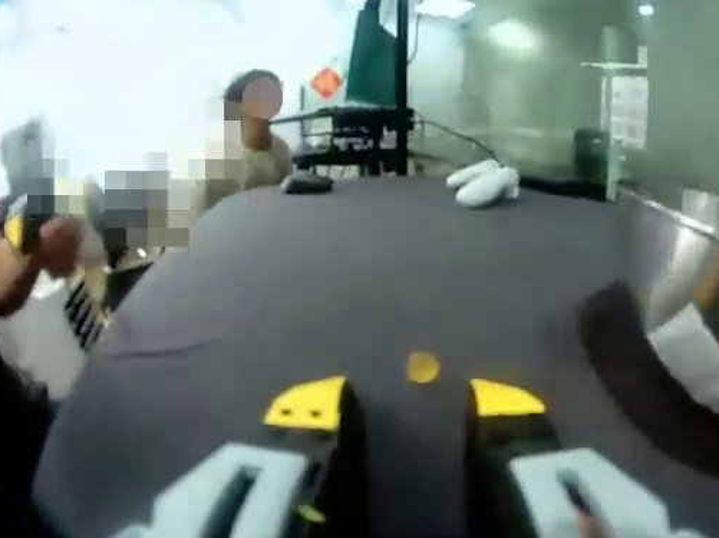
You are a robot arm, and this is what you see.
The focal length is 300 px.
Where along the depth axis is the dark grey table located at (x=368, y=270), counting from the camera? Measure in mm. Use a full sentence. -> The dark grey table located at (x=368, y=270) appears at a camera distance of 242 mm.
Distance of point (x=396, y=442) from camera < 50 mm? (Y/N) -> N
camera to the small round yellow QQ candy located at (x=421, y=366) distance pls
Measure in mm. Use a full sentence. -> The small round yellow QQ candy located at (x=421, y=366) lies at roughly 138 mm from the camera.
